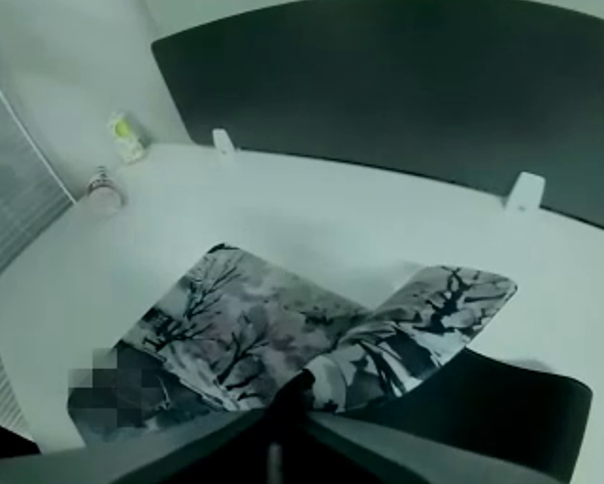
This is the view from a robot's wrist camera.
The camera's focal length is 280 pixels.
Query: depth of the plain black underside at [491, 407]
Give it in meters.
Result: 0.195
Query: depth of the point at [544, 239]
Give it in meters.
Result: 0.299
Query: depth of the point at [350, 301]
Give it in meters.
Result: 0.299
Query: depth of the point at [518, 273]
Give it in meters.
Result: 0.278
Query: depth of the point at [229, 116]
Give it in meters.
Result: 0.516
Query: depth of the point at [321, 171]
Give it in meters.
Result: 0.480
